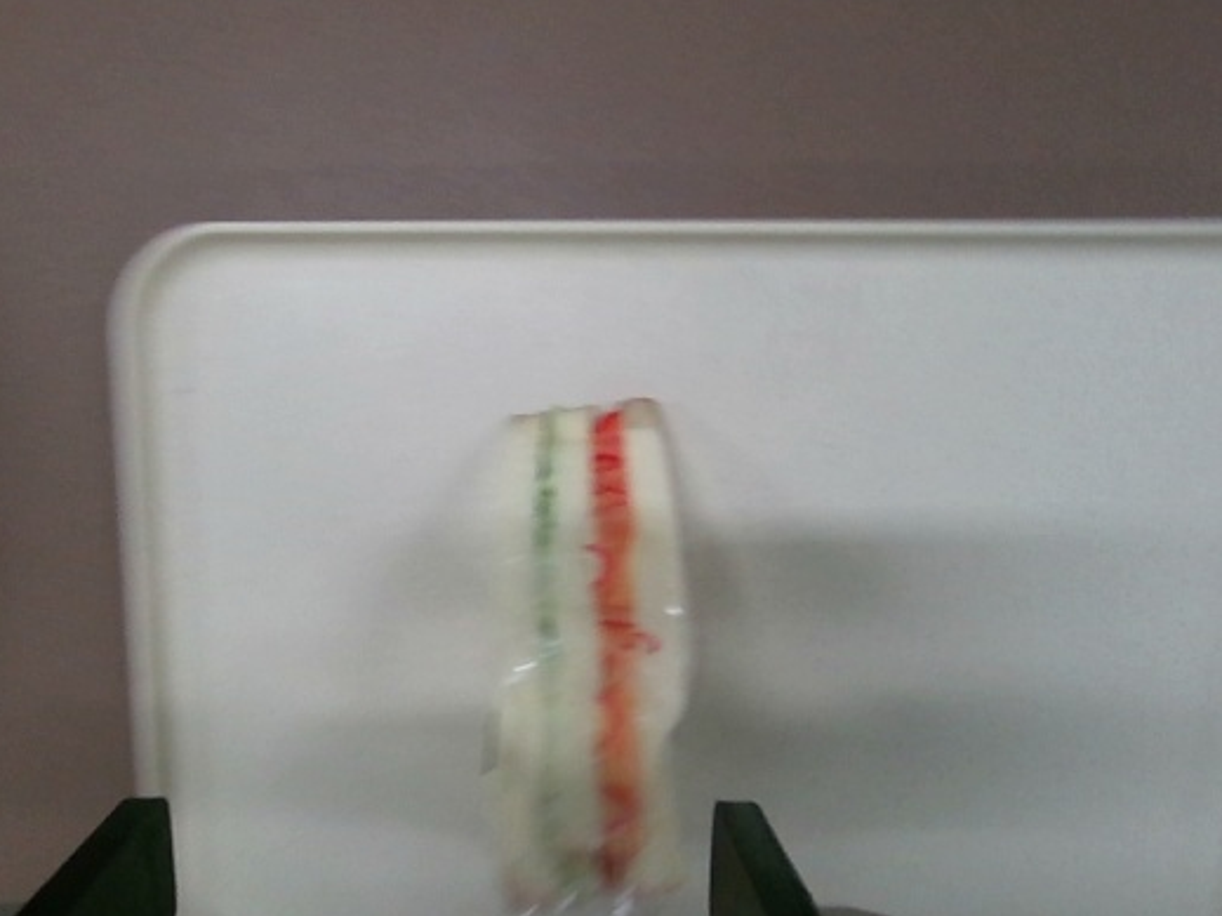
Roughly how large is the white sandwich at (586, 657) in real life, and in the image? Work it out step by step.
Actual size ≈ 14.1 cm
Edges: (581, 409), (591, 901)
Apparent size = sqrt((591 - 581)^2 + (901 - 409)^2) = 492 px
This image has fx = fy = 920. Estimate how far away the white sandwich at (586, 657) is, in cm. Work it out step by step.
Distance = focal length * actual size / apparent size = 920 * 14.1 / 492 = 26.4 cm
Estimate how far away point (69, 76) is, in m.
0.28
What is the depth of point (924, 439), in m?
0.28
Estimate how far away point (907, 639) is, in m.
0.29
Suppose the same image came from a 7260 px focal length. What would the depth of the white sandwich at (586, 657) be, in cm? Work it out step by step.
Distance = focal length * actual size / apparent size = 7260 * 14.1 / 492 = 208.1 cm
